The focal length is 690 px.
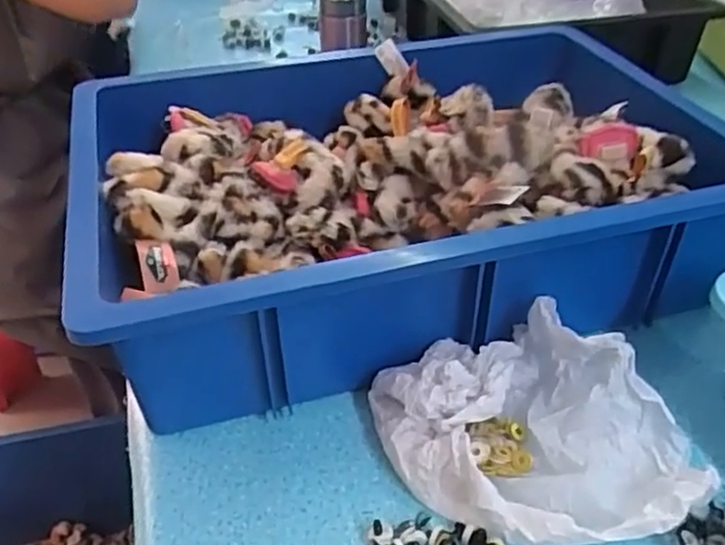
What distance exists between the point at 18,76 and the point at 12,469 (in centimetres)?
54.6

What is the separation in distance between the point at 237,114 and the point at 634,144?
31.0cm

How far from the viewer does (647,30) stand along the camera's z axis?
0.806 meters

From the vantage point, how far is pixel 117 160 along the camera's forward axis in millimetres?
462

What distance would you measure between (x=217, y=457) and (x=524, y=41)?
1.557 feet

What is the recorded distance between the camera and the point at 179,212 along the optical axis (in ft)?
1.490

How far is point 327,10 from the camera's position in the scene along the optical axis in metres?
0.707

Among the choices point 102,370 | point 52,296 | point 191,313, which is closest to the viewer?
point 191,313

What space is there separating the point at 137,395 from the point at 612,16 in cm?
71.1

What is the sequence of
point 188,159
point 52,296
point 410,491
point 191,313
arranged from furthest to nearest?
point 52,296, point 188,159, point 410,491, point 191,313

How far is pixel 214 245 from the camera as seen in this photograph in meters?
0.443

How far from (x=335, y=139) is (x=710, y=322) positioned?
0.322 metres

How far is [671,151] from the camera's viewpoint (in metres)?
0.470

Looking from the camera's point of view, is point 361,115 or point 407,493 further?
point 361,115

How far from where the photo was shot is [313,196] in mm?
511

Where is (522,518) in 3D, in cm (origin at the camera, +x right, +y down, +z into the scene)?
(8.2, 12.6, 34.8)

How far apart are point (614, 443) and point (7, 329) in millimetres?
830

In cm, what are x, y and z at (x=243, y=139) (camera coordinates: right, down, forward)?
(-9.7, -10.9, 56.6)

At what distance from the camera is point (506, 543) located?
0.353m

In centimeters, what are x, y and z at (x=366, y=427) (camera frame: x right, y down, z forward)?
(0.2, 9.6, 42.1)

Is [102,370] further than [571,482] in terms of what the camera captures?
Yes

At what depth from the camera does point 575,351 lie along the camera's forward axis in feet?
1.346

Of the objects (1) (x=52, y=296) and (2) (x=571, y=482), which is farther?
(1) (x=52, y=296)
